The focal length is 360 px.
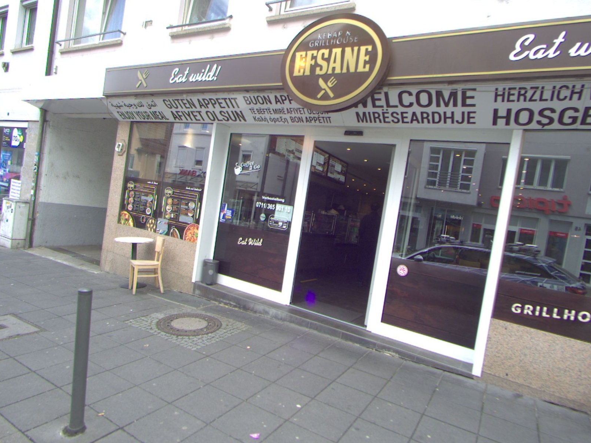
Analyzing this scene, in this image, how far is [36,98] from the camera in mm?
7682

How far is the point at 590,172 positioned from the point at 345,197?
31.6 ft

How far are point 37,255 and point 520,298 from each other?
351 inches

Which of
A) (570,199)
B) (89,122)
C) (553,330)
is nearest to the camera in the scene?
(553,330)

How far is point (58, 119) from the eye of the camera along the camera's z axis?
8.55m

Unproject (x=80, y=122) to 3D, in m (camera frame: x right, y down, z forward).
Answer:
(-5.26, -2.33, 8.96)

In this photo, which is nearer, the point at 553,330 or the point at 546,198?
the point at 553,330

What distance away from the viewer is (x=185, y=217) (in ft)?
19.6

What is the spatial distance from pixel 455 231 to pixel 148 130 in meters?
9.44

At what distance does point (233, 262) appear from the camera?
5721mm

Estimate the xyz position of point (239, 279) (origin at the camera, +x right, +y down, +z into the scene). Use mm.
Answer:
(-865, 868, 5657)

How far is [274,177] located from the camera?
2879cm

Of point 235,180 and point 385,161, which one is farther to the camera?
point 385,161

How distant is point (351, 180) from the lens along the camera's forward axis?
35.4 feet

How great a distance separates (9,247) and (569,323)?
10.3 metres

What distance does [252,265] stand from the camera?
5547 mm

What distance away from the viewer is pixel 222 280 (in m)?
5.81

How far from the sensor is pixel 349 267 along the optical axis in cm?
1024

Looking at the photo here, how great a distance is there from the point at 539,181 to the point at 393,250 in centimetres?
422

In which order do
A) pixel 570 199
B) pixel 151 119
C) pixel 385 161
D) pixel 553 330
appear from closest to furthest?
1. pixel 553 330
2. pixel 151 119
3. pixel 385 161
4. pixel 570 199

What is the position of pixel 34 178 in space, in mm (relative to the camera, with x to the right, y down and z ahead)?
(-5824, -920, 8148)

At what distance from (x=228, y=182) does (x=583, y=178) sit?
5.87 metres

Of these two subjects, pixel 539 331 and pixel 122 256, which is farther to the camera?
pixel 122 256
